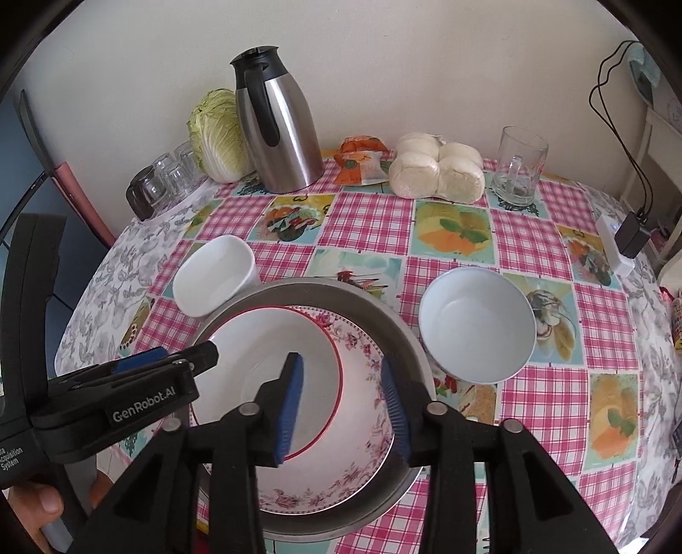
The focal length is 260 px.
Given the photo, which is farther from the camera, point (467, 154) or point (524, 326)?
point (467, 154)

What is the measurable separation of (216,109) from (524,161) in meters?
0.523

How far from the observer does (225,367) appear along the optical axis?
0.739 ft

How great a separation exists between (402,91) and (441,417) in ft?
1.843

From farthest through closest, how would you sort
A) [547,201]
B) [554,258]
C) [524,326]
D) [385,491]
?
[547,201]
[554,258]
[524,326]
[385,491]

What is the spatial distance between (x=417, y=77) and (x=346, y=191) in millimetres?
292

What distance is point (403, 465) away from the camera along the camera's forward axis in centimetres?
15.1

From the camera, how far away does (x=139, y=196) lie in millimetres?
471

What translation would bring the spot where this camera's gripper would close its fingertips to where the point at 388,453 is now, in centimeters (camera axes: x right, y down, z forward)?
(3.3, 7.7, 2.8)

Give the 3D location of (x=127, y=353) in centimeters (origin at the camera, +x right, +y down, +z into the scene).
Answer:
(-34.6, 9.8, 31.5)

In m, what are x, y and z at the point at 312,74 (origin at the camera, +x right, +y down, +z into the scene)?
(-0.057, -0.458, 0.402)

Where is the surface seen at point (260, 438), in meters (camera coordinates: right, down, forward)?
(-0.023, 0.043, 0.067)

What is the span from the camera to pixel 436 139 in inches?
14.45

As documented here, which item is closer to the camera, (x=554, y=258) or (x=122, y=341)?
(x=554, y=258)

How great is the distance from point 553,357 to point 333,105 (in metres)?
0.595

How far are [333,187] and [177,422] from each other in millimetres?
438

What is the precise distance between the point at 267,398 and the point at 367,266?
260mm

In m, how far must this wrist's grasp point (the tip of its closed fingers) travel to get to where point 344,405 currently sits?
0.100

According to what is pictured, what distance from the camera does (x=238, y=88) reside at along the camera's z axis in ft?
0.999

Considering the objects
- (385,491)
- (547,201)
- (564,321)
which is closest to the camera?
(385,491)

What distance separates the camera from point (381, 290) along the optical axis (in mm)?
303

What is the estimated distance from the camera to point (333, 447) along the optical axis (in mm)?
187

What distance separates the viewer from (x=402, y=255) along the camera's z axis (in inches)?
12.86

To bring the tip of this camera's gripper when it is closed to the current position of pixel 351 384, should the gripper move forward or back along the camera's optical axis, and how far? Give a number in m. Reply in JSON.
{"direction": "forward", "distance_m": 0.088}

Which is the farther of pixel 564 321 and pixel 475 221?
pixel 475 221

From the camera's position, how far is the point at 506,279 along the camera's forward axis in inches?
8.65

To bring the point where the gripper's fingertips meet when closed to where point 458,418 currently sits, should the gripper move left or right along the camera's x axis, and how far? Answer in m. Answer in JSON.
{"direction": "right", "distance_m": 0.036}
